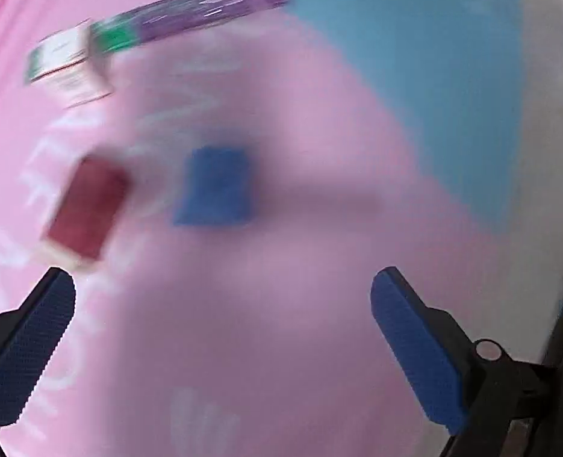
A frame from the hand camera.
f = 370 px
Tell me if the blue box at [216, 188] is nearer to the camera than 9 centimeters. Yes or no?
No
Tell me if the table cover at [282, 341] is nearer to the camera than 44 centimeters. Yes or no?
Yes
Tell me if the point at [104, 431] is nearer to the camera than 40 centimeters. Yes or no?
Yes
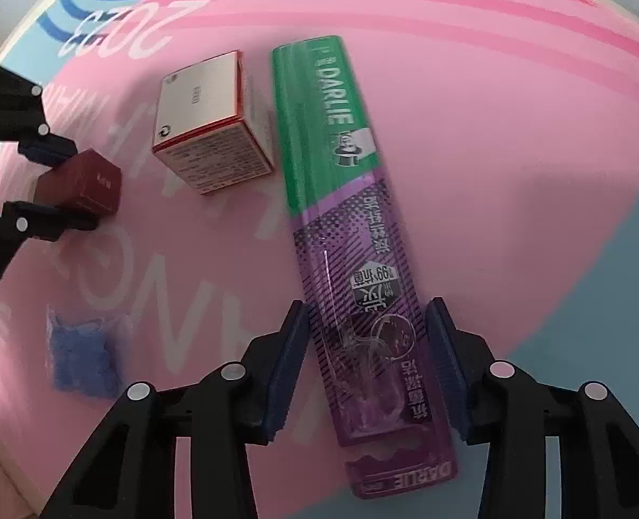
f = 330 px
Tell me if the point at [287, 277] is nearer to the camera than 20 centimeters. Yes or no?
Yes
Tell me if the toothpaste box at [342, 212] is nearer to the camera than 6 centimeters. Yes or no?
No
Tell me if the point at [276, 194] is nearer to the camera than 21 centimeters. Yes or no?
Yes
